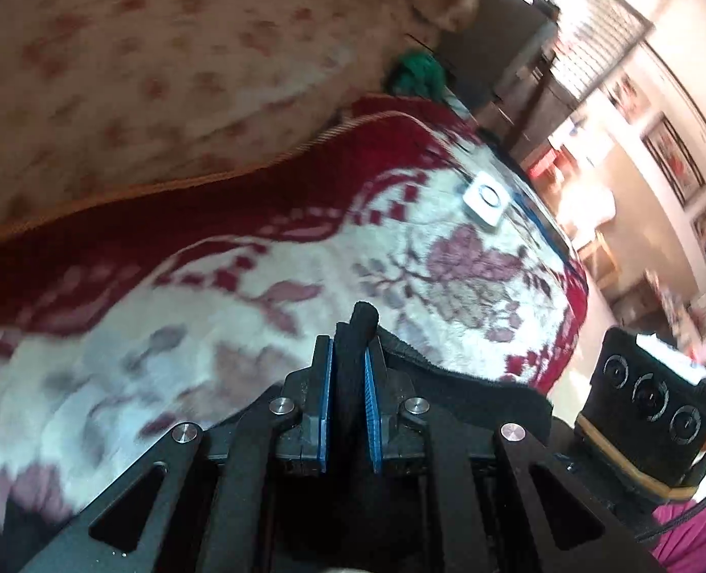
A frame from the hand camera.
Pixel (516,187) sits 21.8 inches from the camera.
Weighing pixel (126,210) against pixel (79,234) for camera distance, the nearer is pixel (79,234).
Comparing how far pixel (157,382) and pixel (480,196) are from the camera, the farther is pixel (480,196).
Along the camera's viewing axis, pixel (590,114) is 117.9 inches out.
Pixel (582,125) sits 123.8 inches from the camera.
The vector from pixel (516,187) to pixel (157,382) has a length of 25.8 inches.
